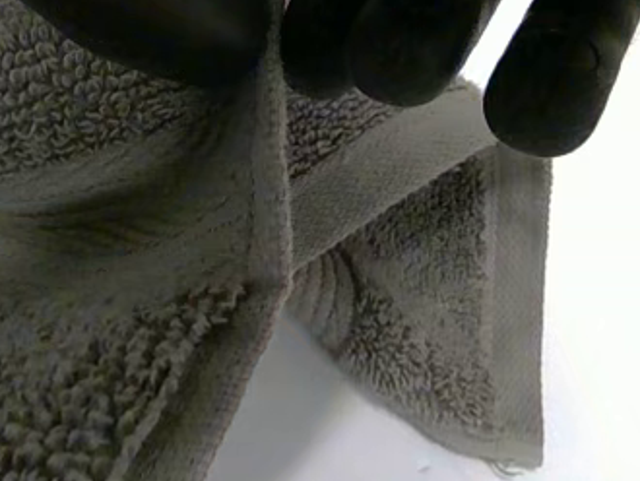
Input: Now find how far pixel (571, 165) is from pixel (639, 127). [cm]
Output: 8.0 cm
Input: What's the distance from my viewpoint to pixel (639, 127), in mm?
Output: 373 mm
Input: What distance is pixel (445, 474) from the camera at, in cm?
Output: 20.9 cm
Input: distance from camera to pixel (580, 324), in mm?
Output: 267 mm
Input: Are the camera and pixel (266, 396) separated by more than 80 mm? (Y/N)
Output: Y
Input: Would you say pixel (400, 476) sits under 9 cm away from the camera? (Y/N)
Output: N
